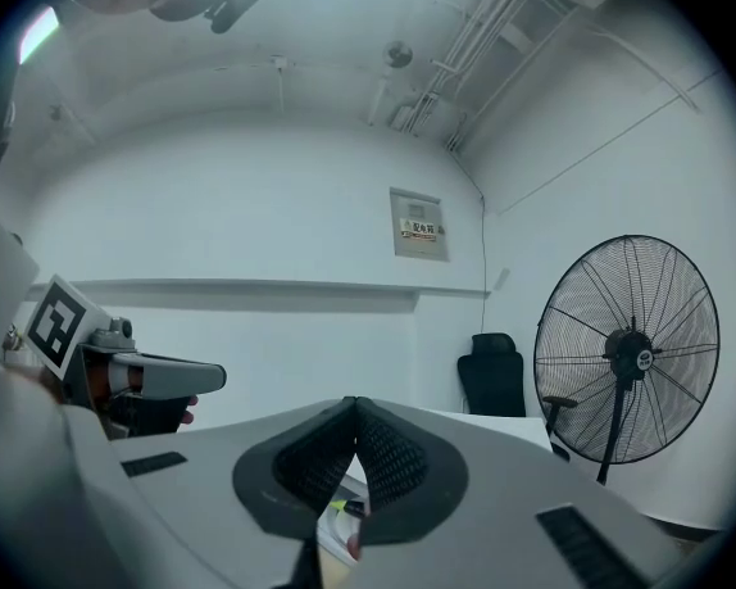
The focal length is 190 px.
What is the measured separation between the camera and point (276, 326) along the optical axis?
3.523 feet

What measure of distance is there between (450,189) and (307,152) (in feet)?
4.02

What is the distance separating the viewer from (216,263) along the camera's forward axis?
2.992ft

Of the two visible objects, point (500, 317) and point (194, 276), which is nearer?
point (194, 276)

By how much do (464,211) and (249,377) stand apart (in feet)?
6.70

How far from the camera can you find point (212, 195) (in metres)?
0.97

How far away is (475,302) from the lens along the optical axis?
55.50 inches

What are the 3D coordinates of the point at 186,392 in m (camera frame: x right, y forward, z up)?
(-0.159, 0.118, -0.085)

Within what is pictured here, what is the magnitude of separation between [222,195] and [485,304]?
2041mm

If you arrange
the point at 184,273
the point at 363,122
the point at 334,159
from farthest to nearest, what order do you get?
the point at 363,122
the point at 334,159
the point at 184,273

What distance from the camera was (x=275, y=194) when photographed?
1091 mm

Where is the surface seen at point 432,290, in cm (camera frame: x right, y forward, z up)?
(44.6, 131.0, 2.8)

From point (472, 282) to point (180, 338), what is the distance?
203.8 centimetres

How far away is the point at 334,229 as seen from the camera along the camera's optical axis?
115.6 centimetres

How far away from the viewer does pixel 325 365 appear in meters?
1.11

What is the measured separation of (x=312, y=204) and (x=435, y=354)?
127.1 cm

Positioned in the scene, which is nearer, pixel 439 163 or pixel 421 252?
pixel 421 252

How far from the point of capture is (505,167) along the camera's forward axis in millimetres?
1304

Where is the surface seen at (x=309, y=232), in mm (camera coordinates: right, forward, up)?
(-346, 1107, 372)

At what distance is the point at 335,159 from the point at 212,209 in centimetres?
92.5

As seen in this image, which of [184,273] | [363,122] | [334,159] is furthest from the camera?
[363,122]

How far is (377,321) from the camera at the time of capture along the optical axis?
1.26m

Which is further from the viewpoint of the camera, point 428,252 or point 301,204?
point 428,252
